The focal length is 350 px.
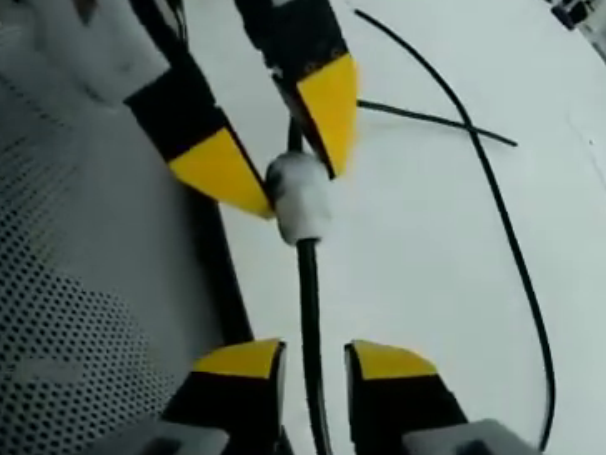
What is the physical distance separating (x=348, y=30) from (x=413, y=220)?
0.816 feet

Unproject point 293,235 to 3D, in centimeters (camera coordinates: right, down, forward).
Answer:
(-0.3, 0.3, 11.0)

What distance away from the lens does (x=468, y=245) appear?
0.969ft

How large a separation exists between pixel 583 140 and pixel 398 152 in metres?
0.407

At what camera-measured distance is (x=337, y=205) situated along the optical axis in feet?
0.912

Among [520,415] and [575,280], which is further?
[575,280]

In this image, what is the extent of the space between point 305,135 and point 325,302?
0.159 m

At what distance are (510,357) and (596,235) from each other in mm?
257

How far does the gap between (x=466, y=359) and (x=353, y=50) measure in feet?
1.104

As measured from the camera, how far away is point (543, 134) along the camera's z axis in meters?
0.405

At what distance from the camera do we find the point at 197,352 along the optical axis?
21.6 centimetres

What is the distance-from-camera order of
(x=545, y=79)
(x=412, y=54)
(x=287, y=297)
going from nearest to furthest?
(x=287, y=297), (x=412, y=54), (x=545, y=79)

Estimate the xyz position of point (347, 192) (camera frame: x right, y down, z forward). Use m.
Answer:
(0.036, -0.028, 0.285)

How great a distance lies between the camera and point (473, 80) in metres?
0.402

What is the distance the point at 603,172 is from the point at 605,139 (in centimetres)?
12.3

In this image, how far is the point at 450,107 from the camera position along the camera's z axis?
364mm

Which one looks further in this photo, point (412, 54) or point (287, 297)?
point (412, 54)

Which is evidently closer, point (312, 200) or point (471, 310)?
point (312, 200)

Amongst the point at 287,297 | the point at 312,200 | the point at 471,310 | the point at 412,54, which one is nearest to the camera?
the point at 312,200

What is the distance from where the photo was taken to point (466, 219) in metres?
0.306

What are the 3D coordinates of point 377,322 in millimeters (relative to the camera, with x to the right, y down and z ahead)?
(53, 71, 249)

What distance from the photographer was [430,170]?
1.040 ft

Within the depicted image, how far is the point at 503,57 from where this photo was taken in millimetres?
461
